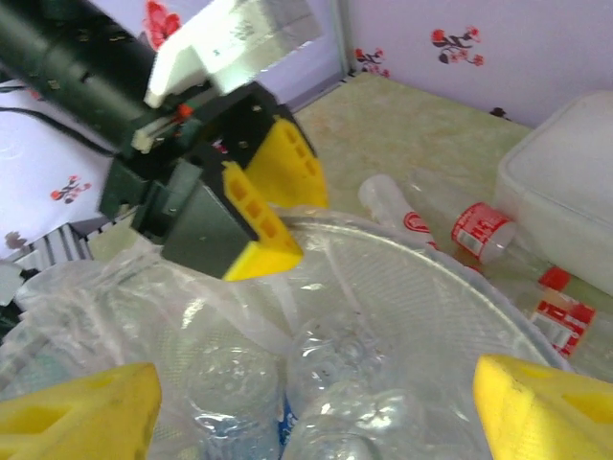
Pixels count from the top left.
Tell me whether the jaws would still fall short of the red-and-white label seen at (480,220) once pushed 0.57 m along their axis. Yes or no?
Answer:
no
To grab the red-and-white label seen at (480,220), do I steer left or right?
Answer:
right
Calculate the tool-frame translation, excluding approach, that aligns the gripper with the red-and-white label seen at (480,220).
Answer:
right by 0.202 m, down by 0.102 m
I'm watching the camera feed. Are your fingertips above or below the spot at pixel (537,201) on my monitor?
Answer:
below
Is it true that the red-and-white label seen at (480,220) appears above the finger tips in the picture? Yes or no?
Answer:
yes
